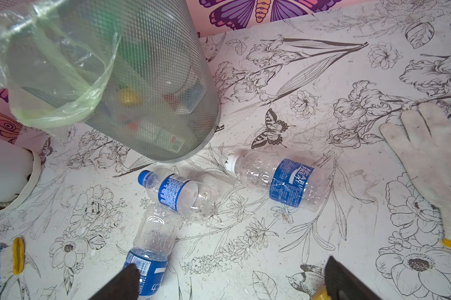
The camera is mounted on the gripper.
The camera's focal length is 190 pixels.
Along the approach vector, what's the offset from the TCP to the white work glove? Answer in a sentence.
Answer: Measured along the approach axis, the fingertips are short of the white work glove by 18.2 centimeters.
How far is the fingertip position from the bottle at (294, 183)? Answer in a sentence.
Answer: Measured from the fingertips, the bottle at (294, 183) is 19.9 centimeters away.
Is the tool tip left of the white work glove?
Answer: yes
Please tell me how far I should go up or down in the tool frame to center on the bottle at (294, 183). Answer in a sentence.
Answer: The up/down move of the end effector in its own frame that lines it up with the bottle at (294, 183) is 5.3 centimeters down.
